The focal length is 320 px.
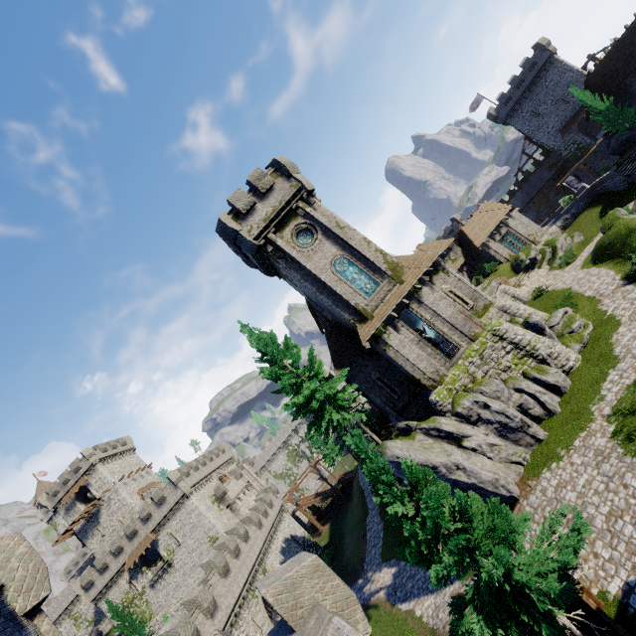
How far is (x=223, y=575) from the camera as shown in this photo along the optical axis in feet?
90.6

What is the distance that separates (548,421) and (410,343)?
8818 mm

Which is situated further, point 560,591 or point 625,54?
point 625,54

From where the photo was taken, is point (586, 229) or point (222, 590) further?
point (586, 229)

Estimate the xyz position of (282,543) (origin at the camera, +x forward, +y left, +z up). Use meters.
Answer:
(39.62, 4.40, -28.05)

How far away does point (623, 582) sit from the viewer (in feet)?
35.3

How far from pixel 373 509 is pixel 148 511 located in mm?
33116

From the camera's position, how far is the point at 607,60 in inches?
1416

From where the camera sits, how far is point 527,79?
2052 inches

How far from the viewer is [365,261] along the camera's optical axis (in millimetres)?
23469

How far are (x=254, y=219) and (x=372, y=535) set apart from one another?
33.8 metres

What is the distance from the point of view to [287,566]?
742cm

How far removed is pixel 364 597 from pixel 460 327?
82.3 feet

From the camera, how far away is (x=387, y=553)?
2955cm

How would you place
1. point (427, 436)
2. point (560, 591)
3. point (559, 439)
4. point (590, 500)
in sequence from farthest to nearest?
point (427, 436)
point (559, 439)
point (590, 500)
point (560, 591)

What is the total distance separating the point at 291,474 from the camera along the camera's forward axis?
262 feet

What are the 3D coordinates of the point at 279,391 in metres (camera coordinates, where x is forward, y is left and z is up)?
(21.45, 2.58, -4.93)

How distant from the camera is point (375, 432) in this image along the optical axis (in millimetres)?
28797

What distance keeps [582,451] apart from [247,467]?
54.4 metres

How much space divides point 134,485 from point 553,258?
71.5 m

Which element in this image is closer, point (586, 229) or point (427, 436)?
point (427, 436)

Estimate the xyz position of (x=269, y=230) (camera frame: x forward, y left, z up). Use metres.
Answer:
(24.06, 3.65, 6.65)

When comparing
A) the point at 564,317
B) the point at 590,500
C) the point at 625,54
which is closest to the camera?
the point at 590,500
